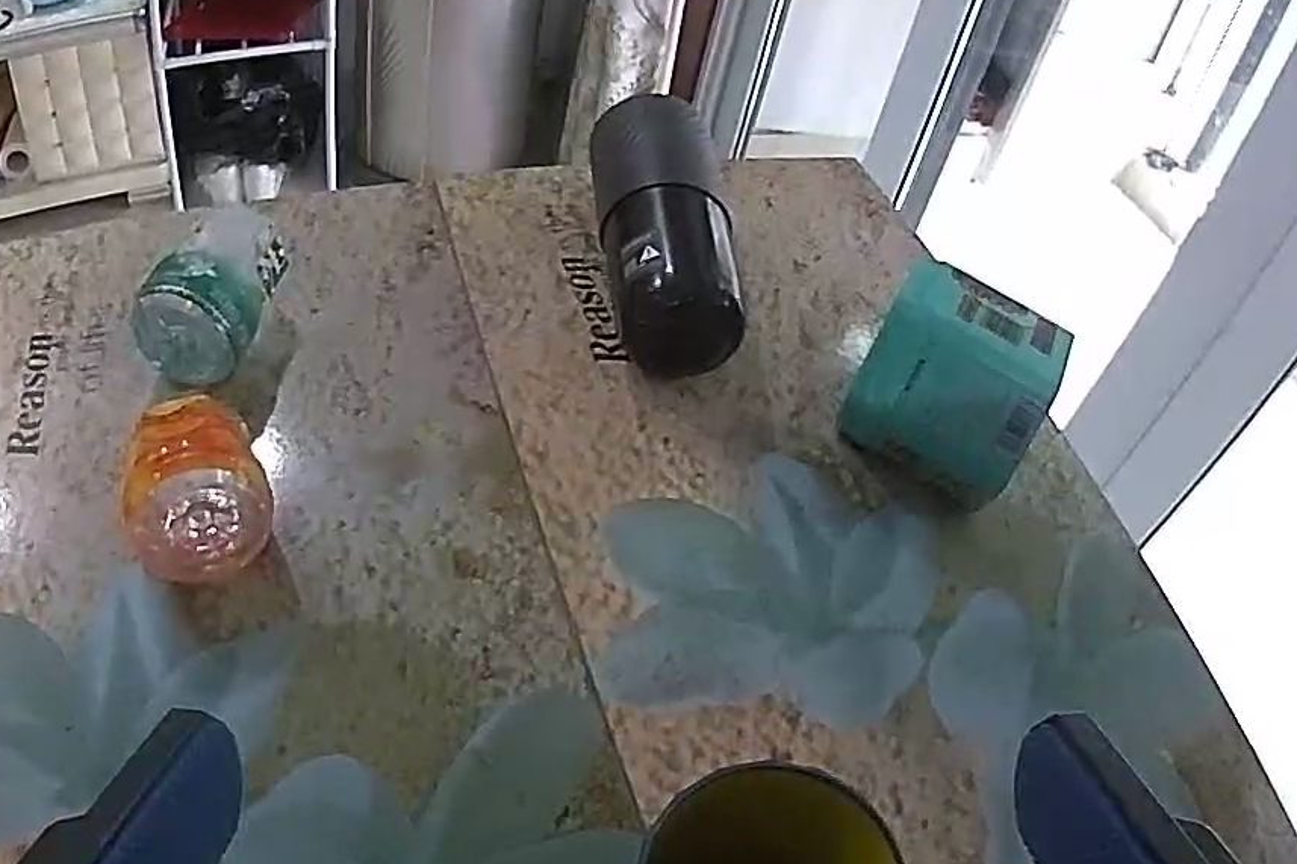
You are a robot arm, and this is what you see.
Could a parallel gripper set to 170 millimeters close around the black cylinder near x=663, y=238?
yes
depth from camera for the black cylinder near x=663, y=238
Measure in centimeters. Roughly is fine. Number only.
47
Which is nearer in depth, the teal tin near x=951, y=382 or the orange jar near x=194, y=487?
orange jar
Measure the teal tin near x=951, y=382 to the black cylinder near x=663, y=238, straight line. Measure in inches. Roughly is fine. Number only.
6
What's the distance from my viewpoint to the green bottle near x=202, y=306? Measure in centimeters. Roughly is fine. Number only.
40
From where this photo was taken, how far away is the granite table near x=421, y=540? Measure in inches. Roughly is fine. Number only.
16
